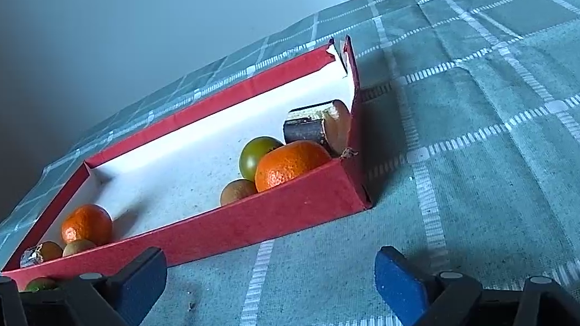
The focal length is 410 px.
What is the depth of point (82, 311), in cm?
7.4
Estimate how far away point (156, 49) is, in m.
0.92
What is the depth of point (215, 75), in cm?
63.8
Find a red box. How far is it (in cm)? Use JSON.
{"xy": [164, 177], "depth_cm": 37.0}
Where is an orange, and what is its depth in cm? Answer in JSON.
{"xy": [292, 159], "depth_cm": 21.1}
